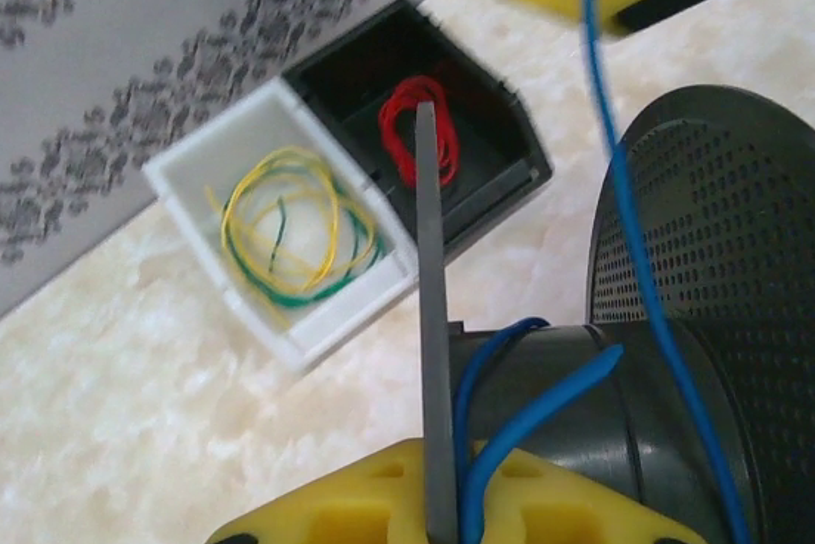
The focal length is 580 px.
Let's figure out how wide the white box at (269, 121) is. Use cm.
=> ~12.2 cm
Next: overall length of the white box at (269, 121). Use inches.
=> ~7.4 in
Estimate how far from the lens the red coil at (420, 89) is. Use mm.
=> ~501 mm
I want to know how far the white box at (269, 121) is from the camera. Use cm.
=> ~44.6 cm
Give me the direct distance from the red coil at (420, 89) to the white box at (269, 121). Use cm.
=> ~13.3 cm
